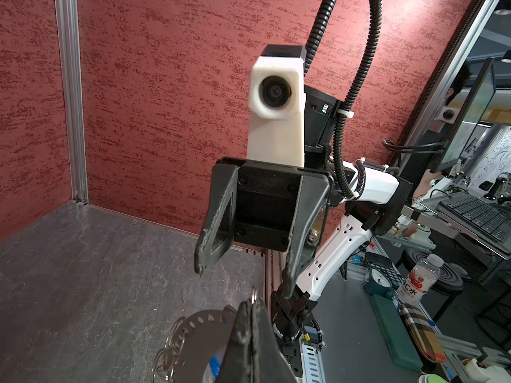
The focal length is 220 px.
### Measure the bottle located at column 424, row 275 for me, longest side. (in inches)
7 inches

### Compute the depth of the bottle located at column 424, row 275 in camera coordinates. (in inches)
27 inches

